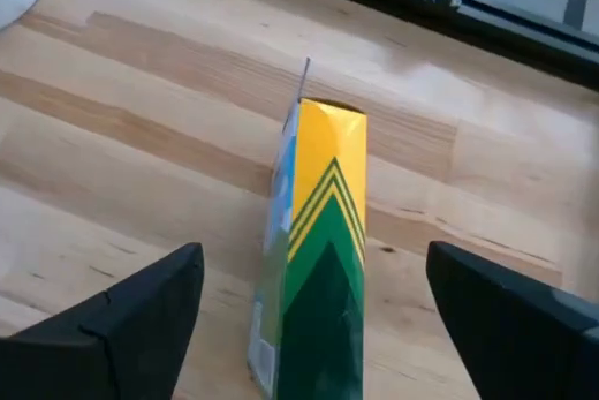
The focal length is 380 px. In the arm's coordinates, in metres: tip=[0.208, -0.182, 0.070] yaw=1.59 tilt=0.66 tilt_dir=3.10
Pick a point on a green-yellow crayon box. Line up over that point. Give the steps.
Green-yellow crayon box: at (316, 234)
Spot straight below the gripper: (321, 259)
Offset right in the image ≈ -0.002 m
Offset up in the image ≈ 0.007 m
Image right, in the arm's axes = (cos(yaw), sin(yaw)) = (cos(1.59), sin(1.59)) = (-0.019, 1.000)
Image up, in the arm's axes = (-sin(yaw), cos(yaw)) = (-1.000, -0.019)
Move = offset right × image right + offset up × image up = -0.002 × (-0.019, 1.000) + 0.007 × (-1.000, -0.019) = (-0.007, -0.002) m
New position = tip + move = (0.208, -0.182) + (-0.007, -0.002) = (0.201, -0.184) m
Distance to move = √((-0.007)² + (-0.002)²) = 0.007 m
Lined up already (within 0.02 m)? 0.007 < 0.02, so yes
